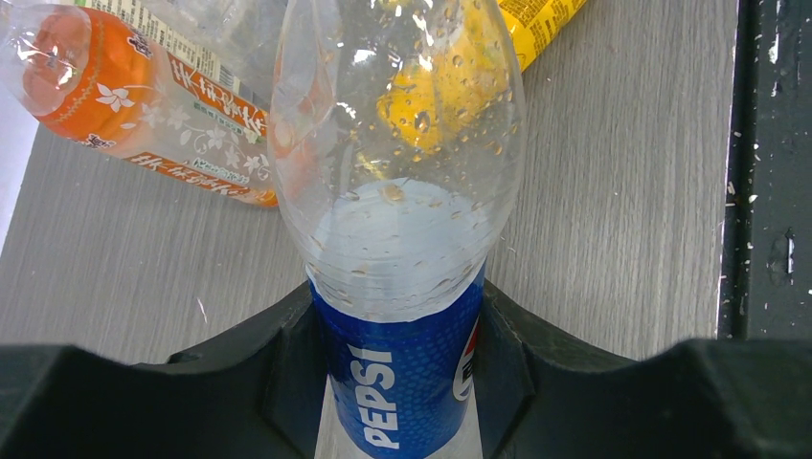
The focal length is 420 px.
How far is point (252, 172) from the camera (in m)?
0.286
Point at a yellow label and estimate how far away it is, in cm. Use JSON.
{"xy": [542, 23], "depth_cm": 24.7}
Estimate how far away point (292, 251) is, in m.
0.337
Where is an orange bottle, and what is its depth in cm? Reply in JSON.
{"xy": [108, 90], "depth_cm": 19.0}
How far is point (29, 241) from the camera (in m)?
0.468
